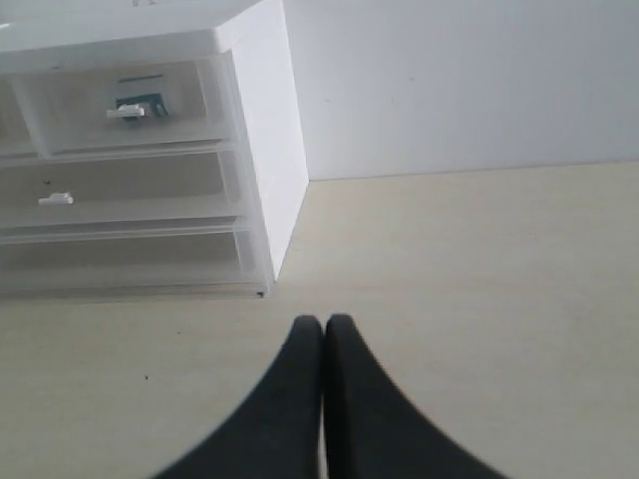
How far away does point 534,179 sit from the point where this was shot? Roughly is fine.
About 65 cm.
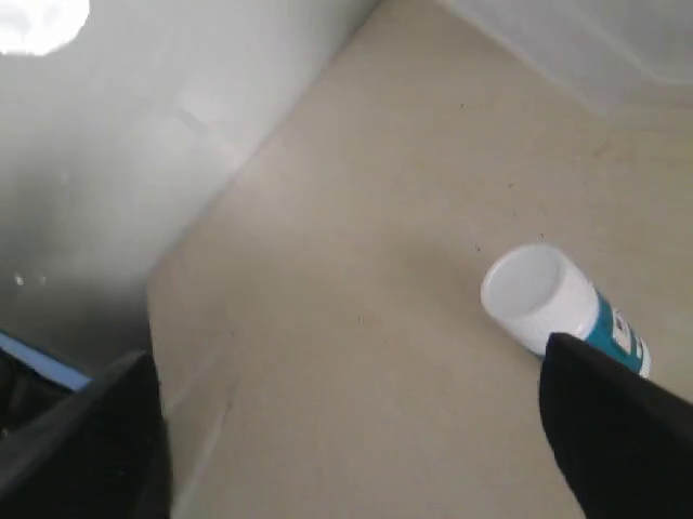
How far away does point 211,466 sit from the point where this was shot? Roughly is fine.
About 39 cm.
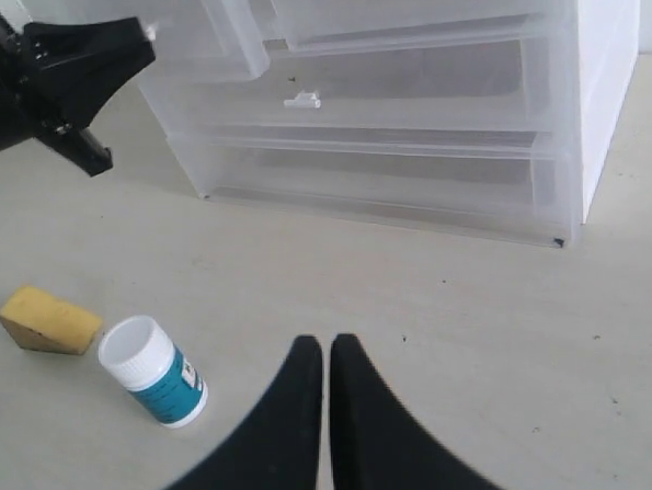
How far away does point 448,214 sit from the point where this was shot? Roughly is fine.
About 41 cm.
